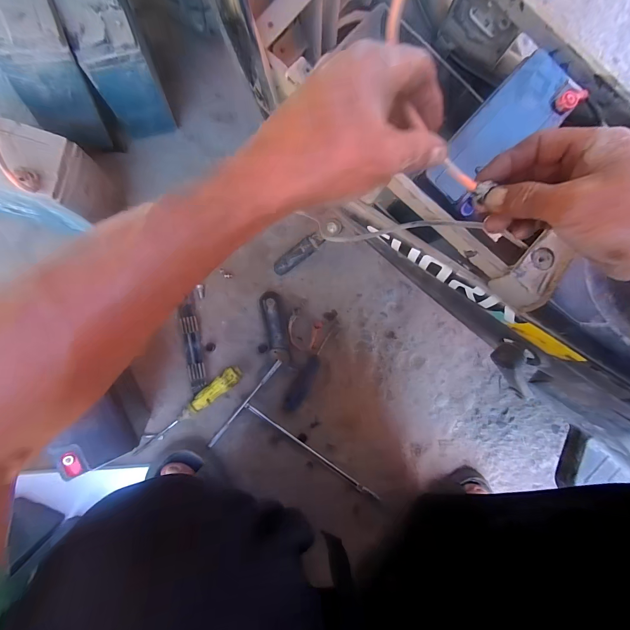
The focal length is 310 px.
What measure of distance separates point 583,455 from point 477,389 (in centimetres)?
18.7

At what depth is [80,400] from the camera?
168mm

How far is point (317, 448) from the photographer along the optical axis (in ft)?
1.744

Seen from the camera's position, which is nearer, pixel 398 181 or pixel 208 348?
pixel 398 181

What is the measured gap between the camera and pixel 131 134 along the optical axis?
49.5 centimetres

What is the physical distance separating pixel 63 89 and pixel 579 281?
612 millimetres

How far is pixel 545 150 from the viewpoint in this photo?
220 millimetres

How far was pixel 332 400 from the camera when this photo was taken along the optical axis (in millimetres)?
543

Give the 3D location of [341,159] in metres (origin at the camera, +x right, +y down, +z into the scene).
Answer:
(0.014, -0.083, 0.165)

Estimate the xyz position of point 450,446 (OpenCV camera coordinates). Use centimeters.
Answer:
(25.3, 24.6, 57.3)

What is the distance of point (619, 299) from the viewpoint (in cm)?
27.3

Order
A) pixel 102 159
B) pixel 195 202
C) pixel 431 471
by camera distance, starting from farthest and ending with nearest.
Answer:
1. pixel 431 471
2. pixel 102 159
3. pixel 195 202

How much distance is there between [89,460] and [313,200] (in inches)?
13.99

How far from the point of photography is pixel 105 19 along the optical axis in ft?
1.174

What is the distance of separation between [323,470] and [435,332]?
32.1 centimetres

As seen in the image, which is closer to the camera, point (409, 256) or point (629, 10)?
point (409, 256)

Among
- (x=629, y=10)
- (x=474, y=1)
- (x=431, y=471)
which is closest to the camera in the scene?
(x=474, y=1)

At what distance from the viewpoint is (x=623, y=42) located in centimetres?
70.9

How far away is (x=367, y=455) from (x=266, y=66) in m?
0.564

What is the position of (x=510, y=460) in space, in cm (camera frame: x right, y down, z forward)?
(37.9, 28.2, 59.5)

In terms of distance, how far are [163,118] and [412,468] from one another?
73.6 cm

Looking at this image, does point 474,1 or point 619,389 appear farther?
point 474,1

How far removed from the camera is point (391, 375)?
56.4 cm
